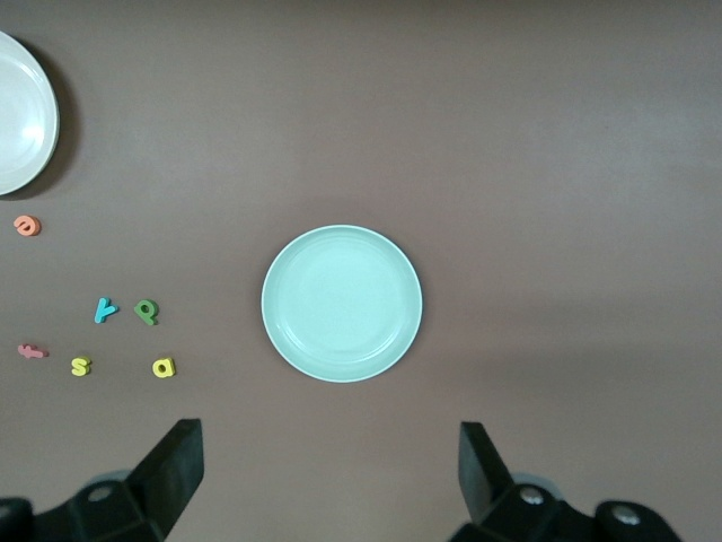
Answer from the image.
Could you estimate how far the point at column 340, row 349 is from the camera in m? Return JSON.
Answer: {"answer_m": 0.570}
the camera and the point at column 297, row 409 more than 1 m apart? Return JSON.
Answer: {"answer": false}
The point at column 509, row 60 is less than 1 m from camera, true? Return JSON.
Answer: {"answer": true}
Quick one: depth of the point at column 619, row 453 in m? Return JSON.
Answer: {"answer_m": 0.583}
